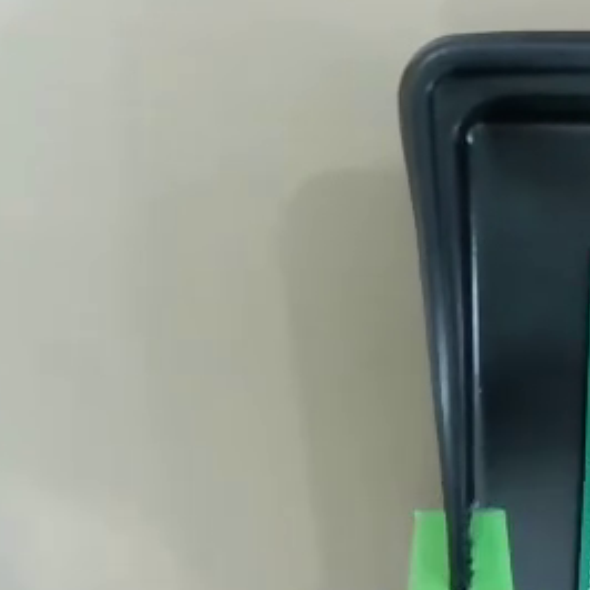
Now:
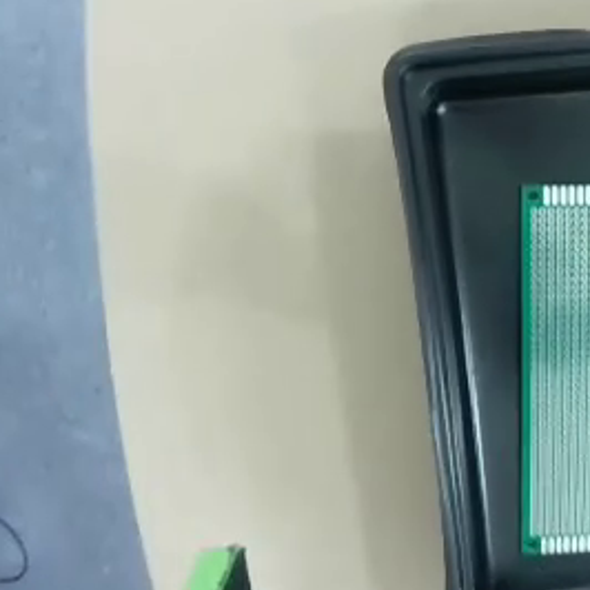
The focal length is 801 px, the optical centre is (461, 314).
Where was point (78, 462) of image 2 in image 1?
out of view
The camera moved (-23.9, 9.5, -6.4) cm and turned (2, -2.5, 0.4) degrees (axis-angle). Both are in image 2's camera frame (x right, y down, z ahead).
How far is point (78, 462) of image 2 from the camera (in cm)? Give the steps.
Same point in image 1: out of view, so can't triangulate
Depth by eye ≈ 115.6 cm
